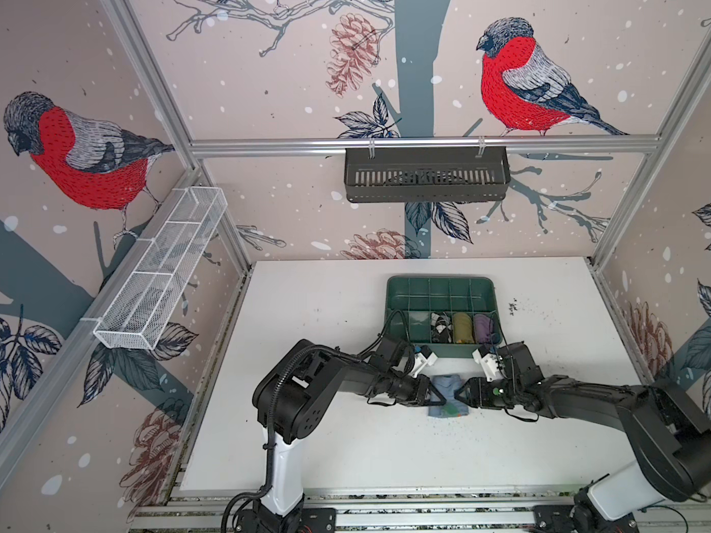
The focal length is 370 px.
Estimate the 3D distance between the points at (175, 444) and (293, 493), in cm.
44.8
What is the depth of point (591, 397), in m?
0.568
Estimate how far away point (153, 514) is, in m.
0.775
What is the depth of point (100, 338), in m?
0.637
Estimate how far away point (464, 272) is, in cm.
120.0
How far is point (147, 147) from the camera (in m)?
0.830
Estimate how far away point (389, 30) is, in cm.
79.1
